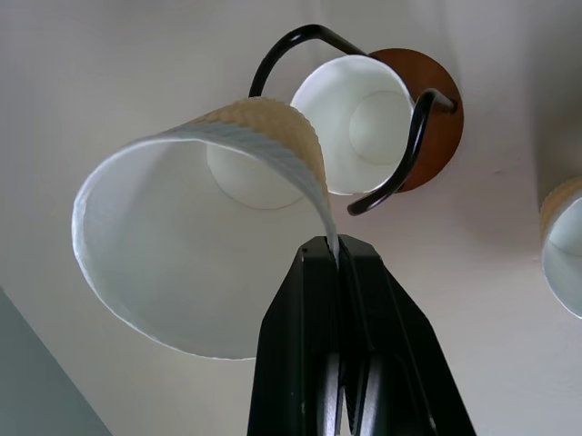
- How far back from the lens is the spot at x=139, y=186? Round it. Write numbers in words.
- Twelve centimetres.
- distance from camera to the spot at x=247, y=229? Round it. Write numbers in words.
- Seventeen centimetres.
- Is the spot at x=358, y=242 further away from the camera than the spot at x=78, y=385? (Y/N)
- N.
